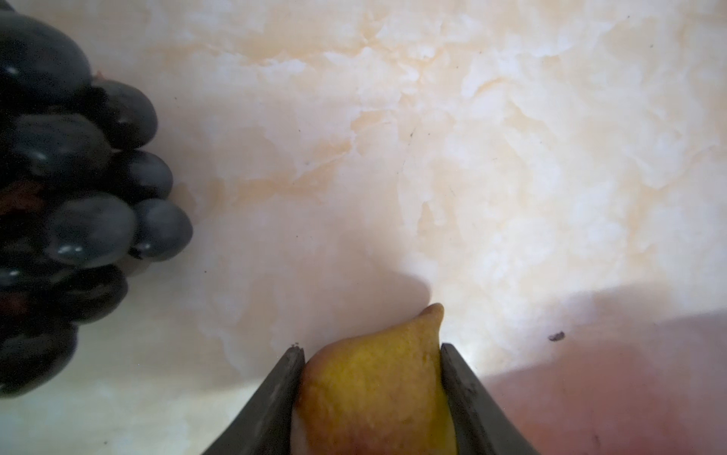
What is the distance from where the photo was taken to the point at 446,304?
0.362ft

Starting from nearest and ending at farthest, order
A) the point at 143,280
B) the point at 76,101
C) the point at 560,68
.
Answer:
the point at 76,101 → the point at 143,280 → the point at 560,68

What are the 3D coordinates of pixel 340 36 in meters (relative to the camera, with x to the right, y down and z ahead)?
(-0.010, -0.066, 0.100)

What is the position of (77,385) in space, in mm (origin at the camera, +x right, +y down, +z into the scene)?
(-104, 56, 91)

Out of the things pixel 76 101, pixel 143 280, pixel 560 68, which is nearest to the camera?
pixel 76 101

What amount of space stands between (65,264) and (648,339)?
8.95 inches

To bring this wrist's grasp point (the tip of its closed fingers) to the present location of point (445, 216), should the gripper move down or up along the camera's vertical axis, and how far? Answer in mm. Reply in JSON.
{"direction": "up", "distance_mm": 51}

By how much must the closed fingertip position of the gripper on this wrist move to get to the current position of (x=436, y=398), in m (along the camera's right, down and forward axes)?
(0.020, -0.002, -0.023)

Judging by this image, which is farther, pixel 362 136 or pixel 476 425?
pixel 362 136

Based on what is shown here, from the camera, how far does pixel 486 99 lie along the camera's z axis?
0.359 feet

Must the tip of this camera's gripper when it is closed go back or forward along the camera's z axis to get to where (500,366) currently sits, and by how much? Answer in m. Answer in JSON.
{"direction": "forward", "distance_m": 0.020}

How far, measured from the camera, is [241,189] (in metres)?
0.096

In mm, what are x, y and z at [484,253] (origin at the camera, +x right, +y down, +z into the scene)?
(52, 15, 112)

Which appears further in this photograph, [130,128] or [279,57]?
[279,57]

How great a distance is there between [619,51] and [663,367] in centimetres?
14.7

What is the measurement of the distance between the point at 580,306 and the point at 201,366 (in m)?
0.166

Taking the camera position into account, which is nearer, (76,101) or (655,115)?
(76,101)

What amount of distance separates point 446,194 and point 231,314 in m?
0.098

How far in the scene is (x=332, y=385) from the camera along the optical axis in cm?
6.8

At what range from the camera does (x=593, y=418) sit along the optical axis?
0.400ft

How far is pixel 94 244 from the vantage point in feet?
0.198

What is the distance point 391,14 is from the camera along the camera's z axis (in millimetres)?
102

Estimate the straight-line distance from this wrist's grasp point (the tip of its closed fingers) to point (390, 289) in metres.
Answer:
0.027

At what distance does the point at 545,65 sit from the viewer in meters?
0.113

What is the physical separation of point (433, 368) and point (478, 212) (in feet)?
0.207

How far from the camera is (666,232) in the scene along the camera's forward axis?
126 millimetres

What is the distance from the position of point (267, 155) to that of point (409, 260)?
0.227 feet
